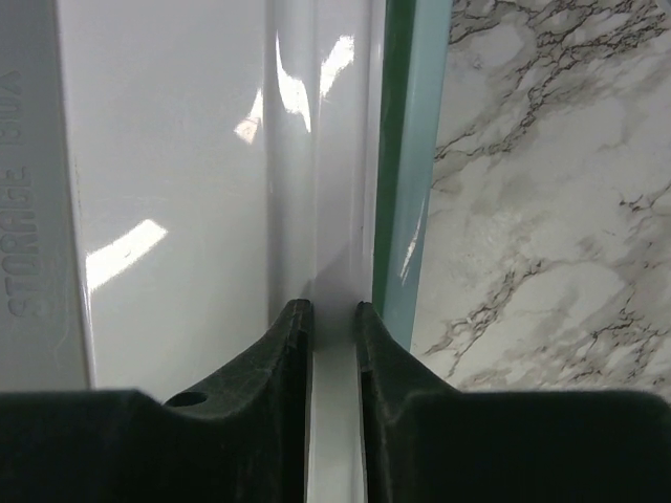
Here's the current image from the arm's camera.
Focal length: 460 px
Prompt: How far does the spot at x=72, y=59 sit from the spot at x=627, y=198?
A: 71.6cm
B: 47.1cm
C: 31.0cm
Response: C: 31.0cm

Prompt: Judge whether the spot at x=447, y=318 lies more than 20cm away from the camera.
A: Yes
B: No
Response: A: Yes

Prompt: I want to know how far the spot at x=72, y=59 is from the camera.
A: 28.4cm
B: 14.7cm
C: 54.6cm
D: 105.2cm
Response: B: 14.7cm

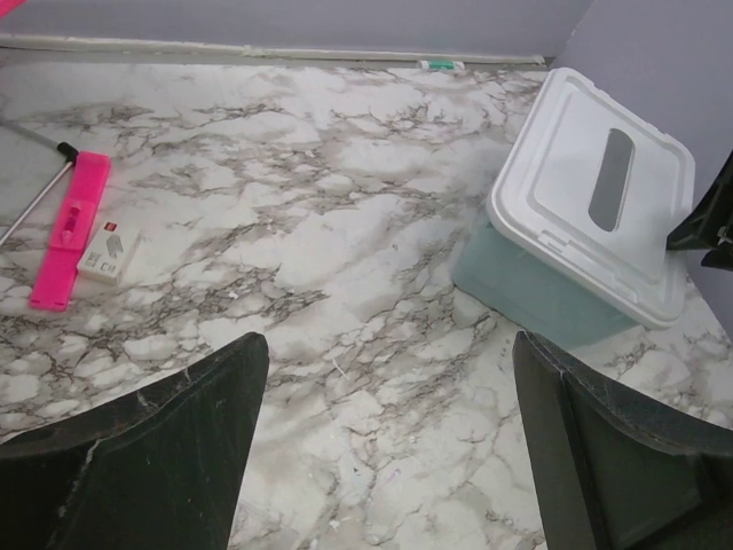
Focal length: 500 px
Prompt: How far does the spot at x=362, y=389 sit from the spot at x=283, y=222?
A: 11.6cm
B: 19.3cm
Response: B: 19.3cm

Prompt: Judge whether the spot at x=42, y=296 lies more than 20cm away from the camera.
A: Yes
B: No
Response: A: Yes

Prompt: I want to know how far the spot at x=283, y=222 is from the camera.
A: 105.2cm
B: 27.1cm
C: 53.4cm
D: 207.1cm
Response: C: 53.4cm

